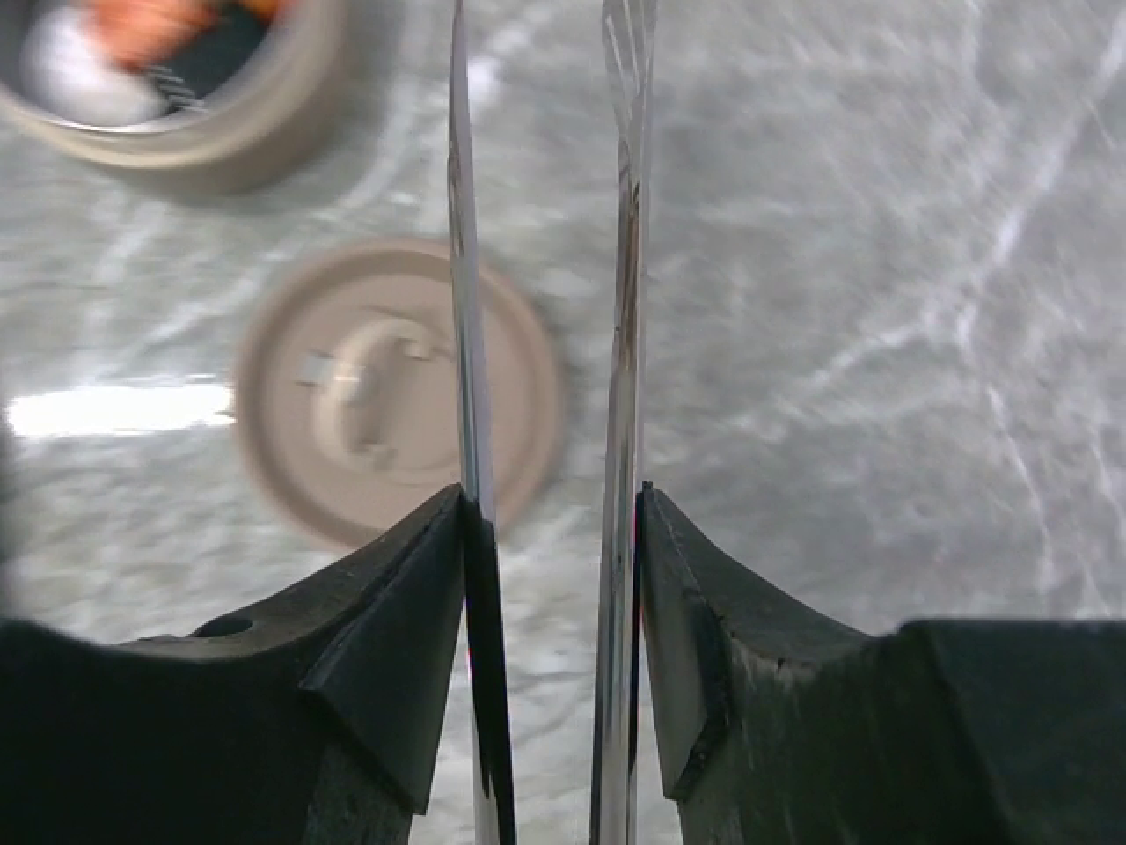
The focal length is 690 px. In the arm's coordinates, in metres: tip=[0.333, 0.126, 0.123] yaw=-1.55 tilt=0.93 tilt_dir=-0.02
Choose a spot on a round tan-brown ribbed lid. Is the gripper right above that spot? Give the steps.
Round tan-brown ribbed lid: pixel (345, 377)
Where the gripper would land: (546, 483)
Offset right in the picture ≈ -0.070 m
Offset up in the picture ≈ 0.036 m
Picture right, in the arm's axes = (cos(yaw), sin(yaw)) = (cos(-1.55), sin(-1.55)) = (0.021, -1.000)
Picture up, in the arm's axes = (-sin(yaw), cos(yaw)) = (1.000, 0.021)
Move = offset right × picture right + offset up × picture up = -0.070 × (0.021, -1.000) + 0.036 × (1.000, 0.021) = (0.035, 0.071) m
New position = tip + move = (0.333, 0.126) + (0.035, 0.071) = (0.368, 0.197) m
Distance to move = √(0.035² + 0.071²) = 0.079 m
Lined up (within 0.02 m)? 0.079 ≥ 0.02, so no
